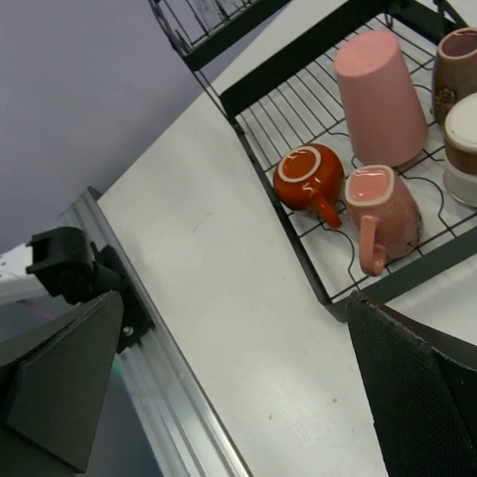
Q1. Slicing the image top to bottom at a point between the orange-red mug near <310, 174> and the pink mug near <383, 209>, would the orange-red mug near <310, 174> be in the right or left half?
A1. Left

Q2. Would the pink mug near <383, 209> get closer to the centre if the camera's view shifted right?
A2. Yes

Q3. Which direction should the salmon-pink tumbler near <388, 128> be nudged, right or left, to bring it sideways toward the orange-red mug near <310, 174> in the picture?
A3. Left

